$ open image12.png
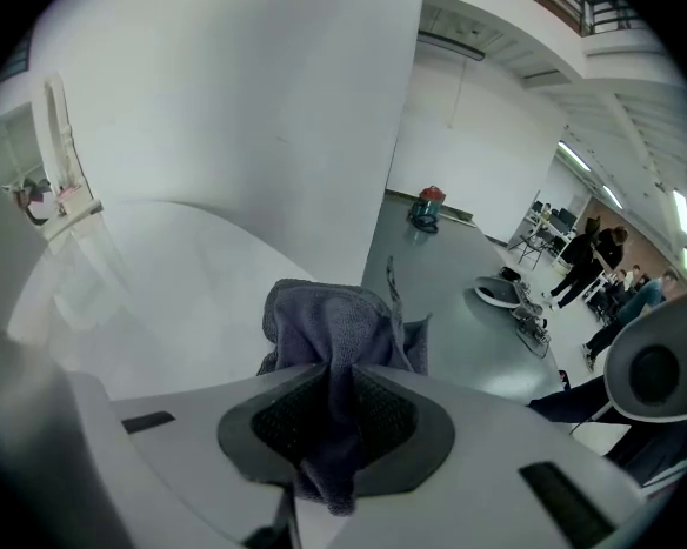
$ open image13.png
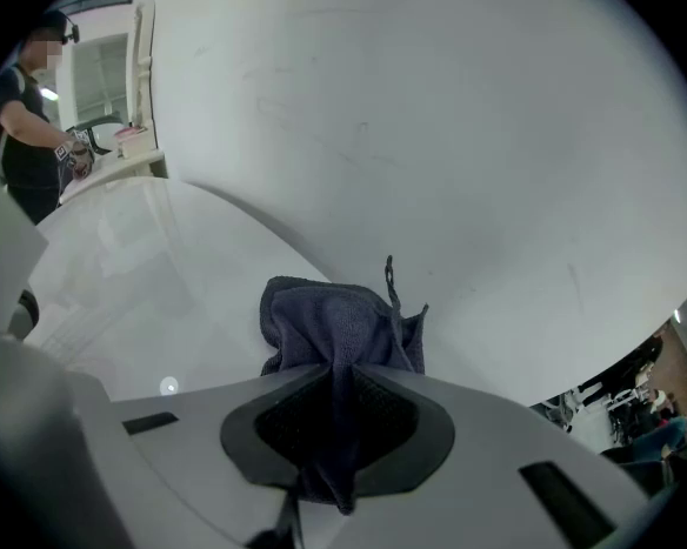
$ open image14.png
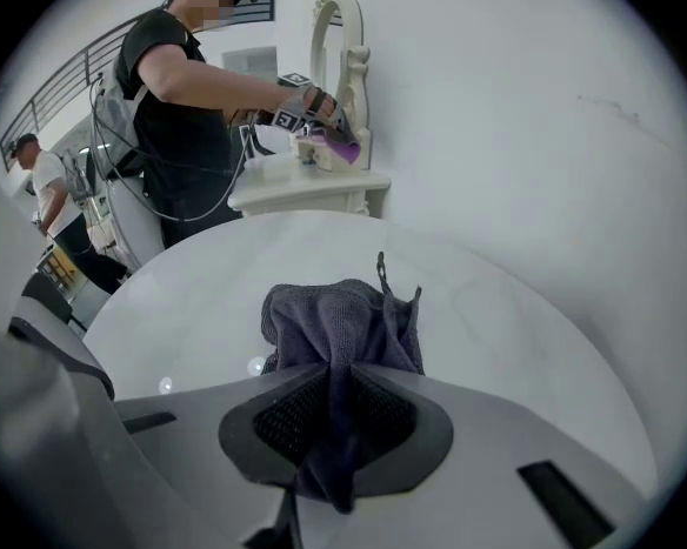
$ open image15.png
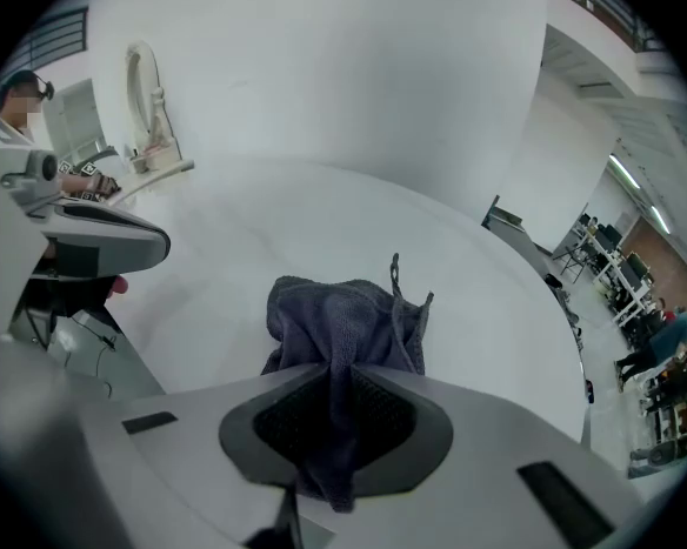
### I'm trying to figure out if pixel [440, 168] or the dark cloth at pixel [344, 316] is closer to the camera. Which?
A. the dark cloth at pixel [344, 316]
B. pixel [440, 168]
A.

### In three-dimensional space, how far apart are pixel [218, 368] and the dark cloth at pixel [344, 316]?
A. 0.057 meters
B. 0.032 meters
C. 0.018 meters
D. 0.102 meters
D.

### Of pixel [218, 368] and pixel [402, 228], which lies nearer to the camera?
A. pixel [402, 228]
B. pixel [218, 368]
B.

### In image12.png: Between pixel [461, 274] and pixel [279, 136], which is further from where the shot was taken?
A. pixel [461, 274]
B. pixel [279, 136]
A.

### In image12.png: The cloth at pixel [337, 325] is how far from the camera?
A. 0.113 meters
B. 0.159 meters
A.

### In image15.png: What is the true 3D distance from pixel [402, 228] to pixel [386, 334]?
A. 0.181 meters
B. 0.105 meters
A.

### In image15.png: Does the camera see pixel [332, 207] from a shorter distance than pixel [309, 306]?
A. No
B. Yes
A.

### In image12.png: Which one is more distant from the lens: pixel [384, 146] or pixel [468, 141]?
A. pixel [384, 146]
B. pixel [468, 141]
B.

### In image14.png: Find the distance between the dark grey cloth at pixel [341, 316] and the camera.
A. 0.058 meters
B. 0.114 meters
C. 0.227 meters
B.

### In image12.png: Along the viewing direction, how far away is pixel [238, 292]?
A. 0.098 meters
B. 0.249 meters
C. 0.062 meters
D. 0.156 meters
D.

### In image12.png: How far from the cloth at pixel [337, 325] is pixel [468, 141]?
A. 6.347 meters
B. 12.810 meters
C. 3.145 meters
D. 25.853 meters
C.

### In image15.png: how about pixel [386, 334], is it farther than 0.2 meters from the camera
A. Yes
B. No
B.

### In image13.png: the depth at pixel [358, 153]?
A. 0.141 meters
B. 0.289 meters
A.

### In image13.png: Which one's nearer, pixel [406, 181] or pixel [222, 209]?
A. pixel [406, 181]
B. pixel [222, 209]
A.

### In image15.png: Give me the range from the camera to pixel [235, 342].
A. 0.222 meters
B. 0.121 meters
B.

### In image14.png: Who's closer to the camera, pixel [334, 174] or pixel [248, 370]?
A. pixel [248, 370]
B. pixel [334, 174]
A.

